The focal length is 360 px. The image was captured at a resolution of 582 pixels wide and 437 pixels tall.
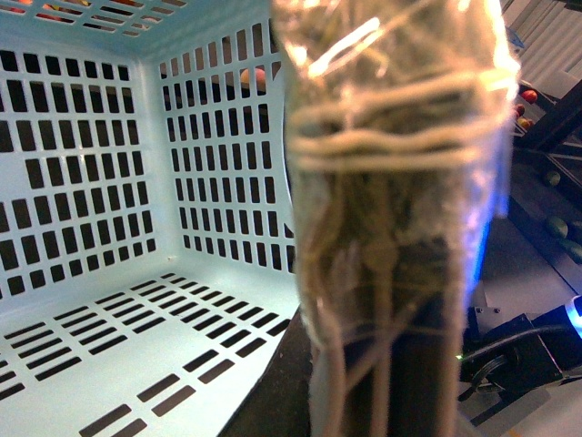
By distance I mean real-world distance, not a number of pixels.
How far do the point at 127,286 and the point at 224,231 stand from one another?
9.9cm

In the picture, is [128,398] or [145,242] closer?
[128,398]

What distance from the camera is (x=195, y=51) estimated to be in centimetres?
32.6

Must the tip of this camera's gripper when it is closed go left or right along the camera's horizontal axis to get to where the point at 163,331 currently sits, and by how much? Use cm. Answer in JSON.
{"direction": "left", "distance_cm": 10.2}

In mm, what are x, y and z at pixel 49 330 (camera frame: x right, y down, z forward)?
(-183, 81, 273)

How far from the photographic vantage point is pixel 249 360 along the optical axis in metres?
0.230

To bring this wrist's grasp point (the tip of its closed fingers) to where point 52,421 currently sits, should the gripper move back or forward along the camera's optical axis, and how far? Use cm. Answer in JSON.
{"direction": "forward", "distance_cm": 9.2}

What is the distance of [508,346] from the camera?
337 millimetres

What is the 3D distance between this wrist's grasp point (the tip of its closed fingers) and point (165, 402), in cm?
15.6

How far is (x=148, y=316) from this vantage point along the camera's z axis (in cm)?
27.9

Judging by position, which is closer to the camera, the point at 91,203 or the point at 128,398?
the point at 128,398

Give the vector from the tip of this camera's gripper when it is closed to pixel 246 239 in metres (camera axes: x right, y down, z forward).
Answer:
(-0.049, -0.004, 0.219)

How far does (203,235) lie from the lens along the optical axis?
1.124 ft

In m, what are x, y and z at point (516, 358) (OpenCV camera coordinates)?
(0.212, 0.127, 0.337)

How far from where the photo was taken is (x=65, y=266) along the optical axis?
11.75 inches

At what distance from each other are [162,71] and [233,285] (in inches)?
7.95

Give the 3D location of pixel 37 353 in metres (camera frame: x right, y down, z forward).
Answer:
(-0.174, 0.090, 0.247)

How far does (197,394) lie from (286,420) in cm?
17.7

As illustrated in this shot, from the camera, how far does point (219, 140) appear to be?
30.6 centimetres

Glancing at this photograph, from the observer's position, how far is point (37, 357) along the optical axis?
0.243 metres

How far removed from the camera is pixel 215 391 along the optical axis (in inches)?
8.33

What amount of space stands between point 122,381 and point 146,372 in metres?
0.014

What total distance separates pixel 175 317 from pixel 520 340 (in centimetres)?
30.9

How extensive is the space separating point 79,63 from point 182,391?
25.0cm
